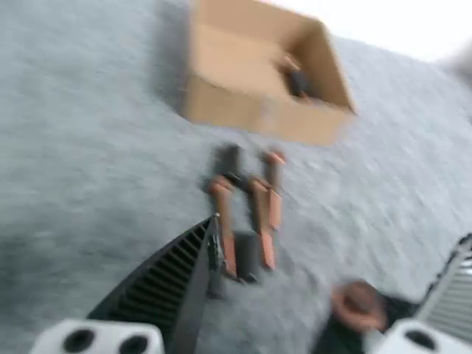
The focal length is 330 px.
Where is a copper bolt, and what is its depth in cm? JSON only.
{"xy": [259, 187], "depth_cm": 28.2}
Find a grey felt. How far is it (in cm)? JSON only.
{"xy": [104, 171], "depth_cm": 25.2}
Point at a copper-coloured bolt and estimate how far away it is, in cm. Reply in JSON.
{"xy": [276, 158], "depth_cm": 31.3}
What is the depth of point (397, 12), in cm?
46.6
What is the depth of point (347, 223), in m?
0.30
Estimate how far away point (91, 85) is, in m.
0.30
